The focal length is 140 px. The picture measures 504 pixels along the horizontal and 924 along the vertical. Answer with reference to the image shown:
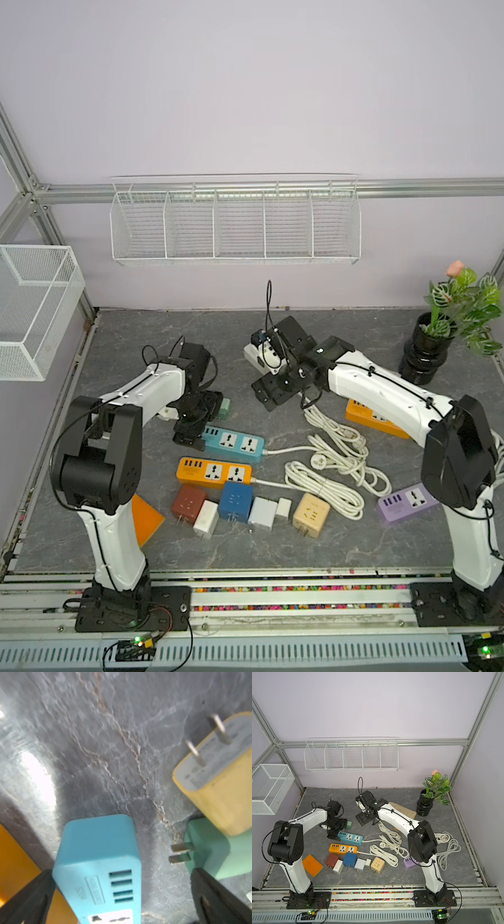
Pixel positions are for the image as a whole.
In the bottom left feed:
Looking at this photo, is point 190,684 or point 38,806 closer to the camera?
point 190,684

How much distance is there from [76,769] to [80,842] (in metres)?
0.04

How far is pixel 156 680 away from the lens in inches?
2.44

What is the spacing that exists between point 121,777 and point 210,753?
0.153ft

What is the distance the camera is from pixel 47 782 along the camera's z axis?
0.08m

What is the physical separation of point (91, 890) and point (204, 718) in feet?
0.36

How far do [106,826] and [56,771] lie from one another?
0.138ft

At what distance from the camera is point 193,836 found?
0.10 meters

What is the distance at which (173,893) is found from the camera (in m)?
0.17

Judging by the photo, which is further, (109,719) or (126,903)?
(126,903)

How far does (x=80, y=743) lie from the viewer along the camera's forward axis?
2.79 inches

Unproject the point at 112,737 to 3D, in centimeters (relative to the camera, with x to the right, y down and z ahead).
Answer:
(-0.7, -2.9, 7.1)

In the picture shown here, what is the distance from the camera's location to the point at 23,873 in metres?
0.10

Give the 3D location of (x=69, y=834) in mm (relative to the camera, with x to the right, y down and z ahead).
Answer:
(-35, 21, 85)

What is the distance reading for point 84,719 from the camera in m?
0.07

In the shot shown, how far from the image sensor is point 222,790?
0.208ft
